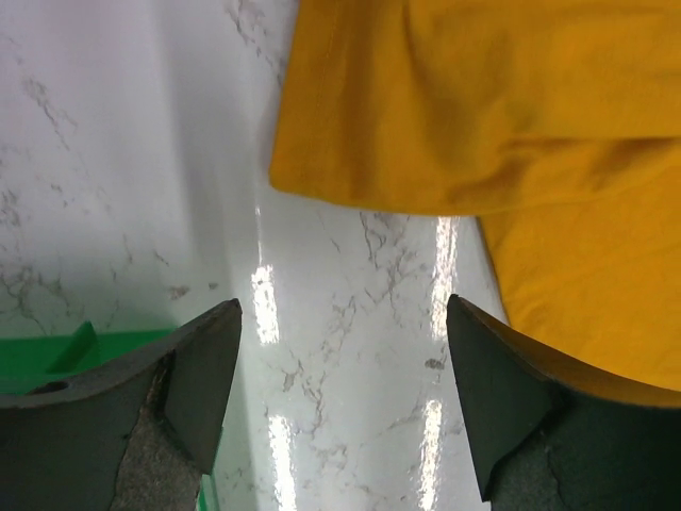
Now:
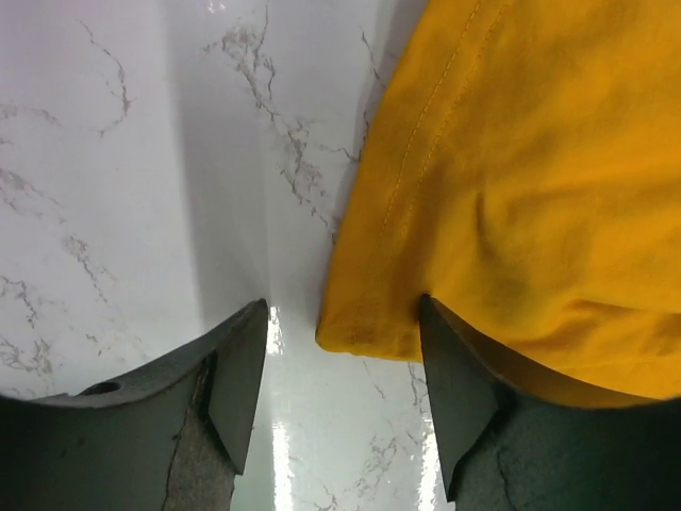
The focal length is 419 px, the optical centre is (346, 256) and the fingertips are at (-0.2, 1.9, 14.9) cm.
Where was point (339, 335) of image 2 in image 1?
[289, 175]
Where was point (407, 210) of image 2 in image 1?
[345, 42]
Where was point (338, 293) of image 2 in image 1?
[286, 132]
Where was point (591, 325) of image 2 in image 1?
[527, 162]
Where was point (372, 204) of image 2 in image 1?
[312, 41]
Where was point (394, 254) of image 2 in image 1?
[338, 93]
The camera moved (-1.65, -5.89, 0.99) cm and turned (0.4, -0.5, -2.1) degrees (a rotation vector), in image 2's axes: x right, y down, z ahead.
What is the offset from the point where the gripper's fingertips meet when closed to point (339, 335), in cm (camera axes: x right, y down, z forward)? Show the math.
Match in image 1: (289, 175)
Lens distortion: small
Without the rotation = (289, 175) rotated by (-0.4, 0.5, 2.1) degrees = (296, 176)
Shift in y = 176 - 335 = -159 px
Pixels from centre = 176 - 256 = -80 px
Depth = (focal length * move down - pixels from centre * move ahead) / shift = (419 * (-5.89) - (-80) * 0.99) / (-159) = (-2467.91 - (-79.2)) / (-159) = -2388.71 / (-159) = 15.0 cm
Right of the camera = (x - centre x) * depth / focal length = (339 - 346) * 15.0 / 419 = -0.3 cm
Down from the camera = (y - centre y) * depth / focal length = (335 - 256) * 15.0 / 419 = 2.8 cm
Offset = (right, down, depth) - fingertips = (-0.3, 2.8, 15.0) - (-0.2, 1.9, 14.9) = (-0.1, 0.9, 0.1) cm
Is that point where the fingertips would close? yes
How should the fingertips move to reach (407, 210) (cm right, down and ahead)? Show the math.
Match in image 1: (345, 42)
Lens distortion: small
Without the rotation = (345, 42) rotated by (-0.4, 0.5, 2.1) degrees = (356, 46)
Shift in y = 46 - 210 = -164 px
Pixels from centre = 46 - 256 = -210 px
Depth = (focal length * move down - pixels from centre * move ahead) / shift = (419 * (-5.89) - (-210) * 0.99) / (-164) = (-2467.91 - (-207.9)) / (-164) = -2260.01 / (-164) = 13.8 cm
Right of the camera = (x - centre x) * depth / focal length = (407 - 346) * 13.8 / 419 = 2.0 cm
Down from the camera = (y - centre y) * depth / focal length = (210 - 256) * 13.8 / 419 = -1.5 cm
Offset = (right, down, depth) - fingertips = (2.0, -1.5, 13.8) - (-0.2, 1.9, 14.9) = (2.2, -3.4, -1.1) cm
Is that point where the fingertips would close? no
